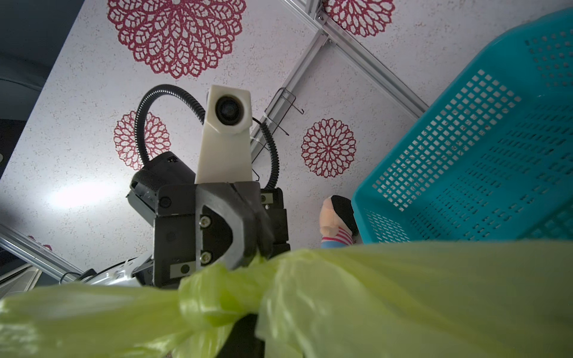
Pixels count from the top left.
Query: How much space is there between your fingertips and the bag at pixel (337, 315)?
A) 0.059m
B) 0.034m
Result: B
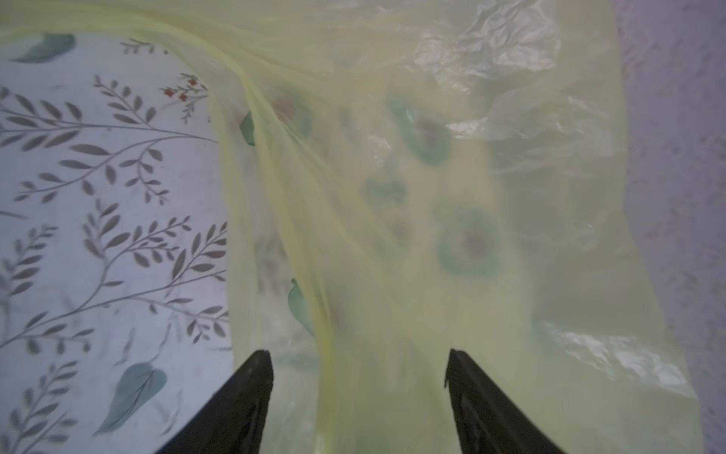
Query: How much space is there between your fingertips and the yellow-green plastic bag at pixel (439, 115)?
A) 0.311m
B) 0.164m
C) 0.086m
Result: B
